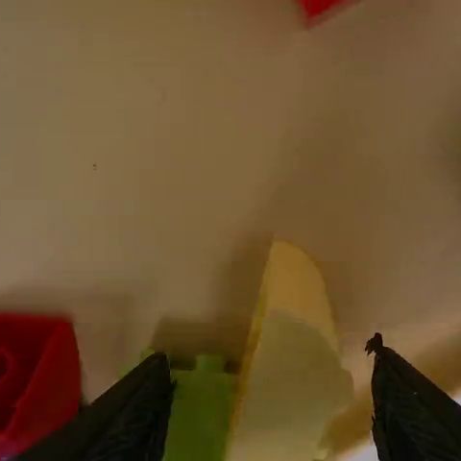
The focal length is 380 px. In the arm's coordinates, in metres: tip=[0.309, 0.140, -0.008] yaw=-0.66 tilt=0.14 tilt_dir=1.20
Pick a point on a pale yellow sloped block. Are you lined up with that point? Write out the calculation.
Pale yellow sloped block: pixel (291, 384)
Where the gripper would land: (272, 370)
Offset right in the image ≈ 0.005 m
Offset up in the image ≈ 0.009 m, after correcting for the viewing angle (in raw pixels, the point is below the landing spot)
Image right, in the arm's axes = (cos(yaw), sin(yaw)) = (cos(-0.66), sin(-0.66)) = (0.790, -0.613)
Image up, in the arm's axes = (-sin(yaw), cos(yaw)) = (0.613, 0.790)
Move = offset right × image right + offset up × image up = 0.005 × (0.790, -0.613) + 0.009 × (0.613, 0.790) = (0.009, 0.004) m
New position = tip + move = (0.309, 0.140) + (0.009, 0.004) = (0.318, 0.144) m
Length of the move = √(0.009² + 0.004²) = 0.010 m
Lined up (within 0.02 m)? 0.010 < 0.02, so yes
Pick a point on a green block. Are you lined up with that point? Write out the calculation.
Green block: pixel (195, 413)
Where the gripper would land: (272, 370)
Offset right in the image ≈ -0.021 m
Offset up in the image ≈ -0.015 m
Image right, in the arm's axes = (cos(yaw), sin(yaw)) = (cos(-0.66), sin(-0.66)) = (0.790, -0.613)
Image up, in the arm's axes = (-sin(yaw), cos(yaw)) = (0.613, 0.790)
Move = offset right × image right + offset up × image up = -0.021 × (0.790, -0.613) + (-0.015) × (0.613, 0.790) = (-0.026, 0.001) m
New position = tip + move = (0.309, 0.140) + (-0.026, 0.001) = (0.283, 0.141) m
Length of the move = √((-0.026)² + 0.001²) = 0.026 m
Lined up (within 0.02 m)? 0.026 ≥ 0.02, so no
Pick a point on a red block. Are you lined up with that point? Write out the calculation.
Red block: pixel (17, 379)
Where the gripper would land: (272, 370)
Offset right in the image ≈ -0.068 m
Offset up in the image ≈ -0.004 m
Image right, in the arm's axes = (cos(yaw), sin(yaw)) = (cos(-0.66), sin(-0.66)) = (0.790, -0.613)
Image up, in the arm's axes = (-sin(yaw), cos(yaw)) = (0.613, 0.790)
Move = offset right × image right + offset up × image up = -0.068 × (0.790, -0.613) + (-0.004) × (0.613, 0.790) = (-0.056, 0.039) m
New position = tip + move = (0.309, 0.140) + (-0.056, 0.039) = (0.253, 0.179) m
Length of the move = √((-0.056)² + 0.039²) = 0.068 m
Lined up (within 0.02 m)? 0.068 ≥ 0.02, so no
